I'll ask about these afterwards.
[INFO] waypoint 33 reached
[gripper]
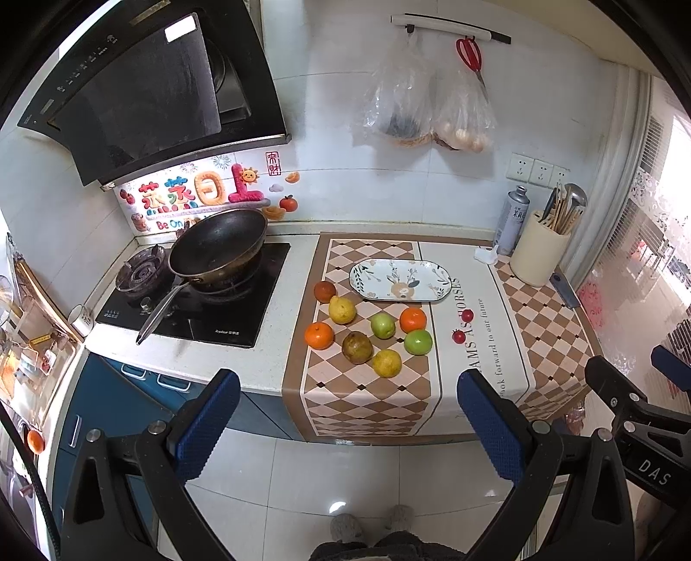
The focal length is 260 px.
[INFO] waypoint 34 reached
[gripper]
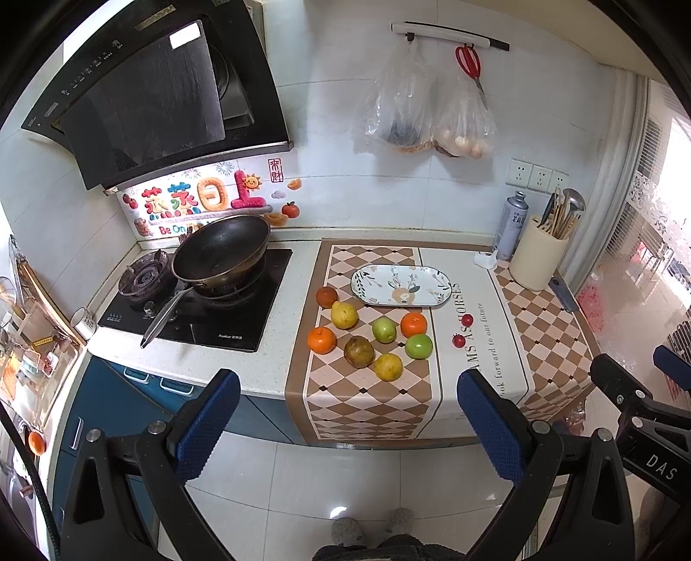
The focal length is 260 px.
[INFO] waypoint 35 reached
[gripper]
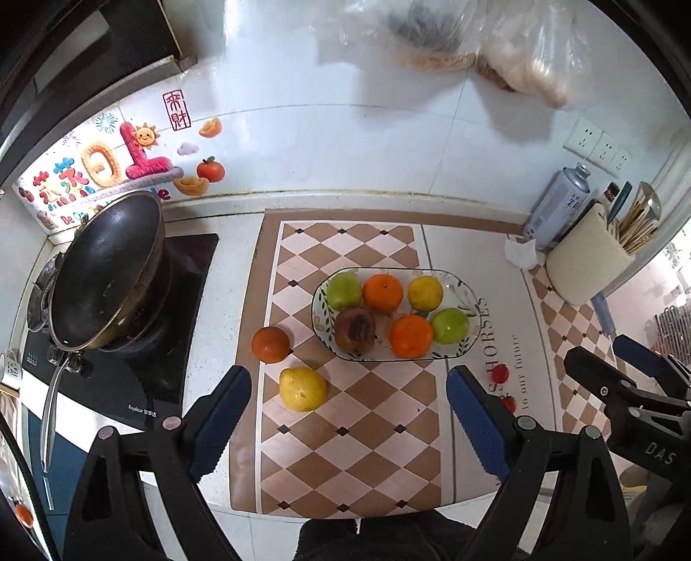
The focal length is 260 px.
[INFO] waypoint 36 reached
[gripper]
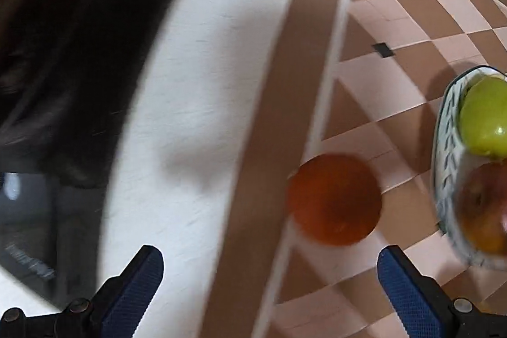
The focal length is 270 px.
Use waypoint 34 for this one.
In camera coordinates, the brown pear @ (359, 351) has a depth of 52.4cm.
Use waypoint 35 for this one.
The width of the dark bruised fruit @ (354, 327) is 5.3cm.
